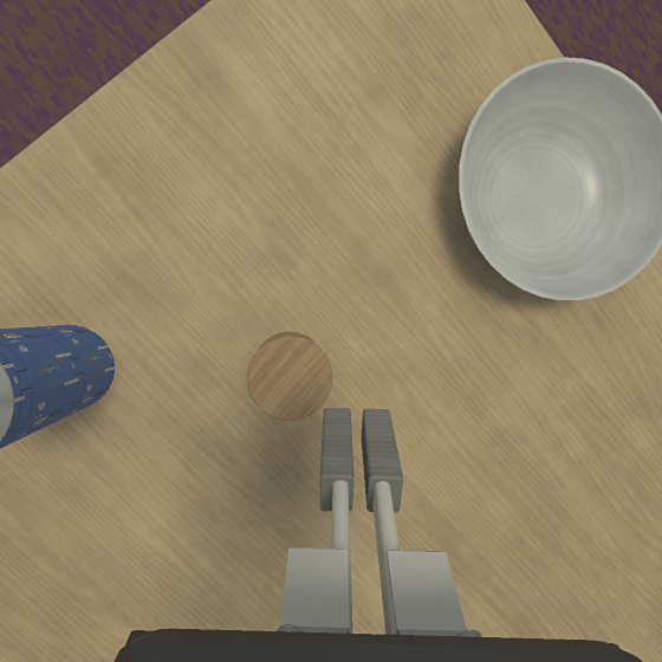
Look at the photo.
The nearer to the camera, of the bowl near (565,179) and the cylinder near (290,376), is the cylinder.
By my estimate, the can near (49,376) is 21.8cm from the camera.
Of point (123,37) and point (98,497), nearest the camera position is point (98,497).
The distance between the lens and point (261,91) is 30.7cm.
Point (532,172) is at a depth of 33.2cm.
Looking at point (247,67) and point (534,508), the one further back is point (534,508).
